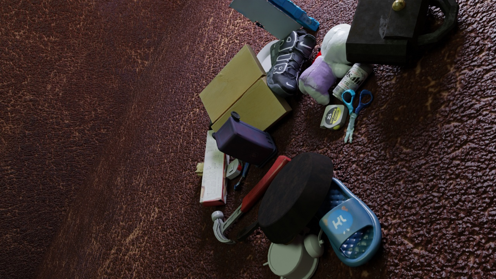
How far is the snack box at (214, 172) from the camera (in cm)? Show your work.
Edge pixels: (212, 130), (205, 205)
Real size across the line of sight ~ 24.7 cm
Size in pixels = sqrt((212 - 205)**2 + (205 - 130)**2) = 75 px
Focal length ~ 360 px
Depth = focal length * real size / size in pixels = 360 * 24.7 / 75 = 118.6 cm
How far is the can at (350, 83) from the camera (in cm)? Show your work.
Edge pixels: (366, 64), (337, 98)
Real size across the line of sight ~ 10.7 cm
Size in pixels = sqrt((366 - 337)**2 + (98 - 64)**2) = 45 px
Depth = focal length * real size / size in pixels = 360 * 10.7 / 45 = 85.6 cm
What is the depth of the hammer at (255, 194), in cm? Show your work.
Edge pixels: (280, 155), (222, 242)
Real size across the line of sight ~ 28.8 cm
Size in pixels = sqrt((280 - 222)**2 + (242 - 155)**2) = 105 px
Depth = focal length * real size / size in pixels = 360 * 28.8 / 105 = 98.7 cm
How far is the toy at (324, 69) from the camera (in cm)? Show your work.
Edge pixels: (350, 25), (308, 94)
Real size across the line of sight ~ 20.7 cm
Size in pixels = sqrt((350 - 308)**2 + (94 - 25)**2) = 81 px
Depth = focal length * real size / size in pixels = 360 * 20.7 / 81 = 92.0 cm
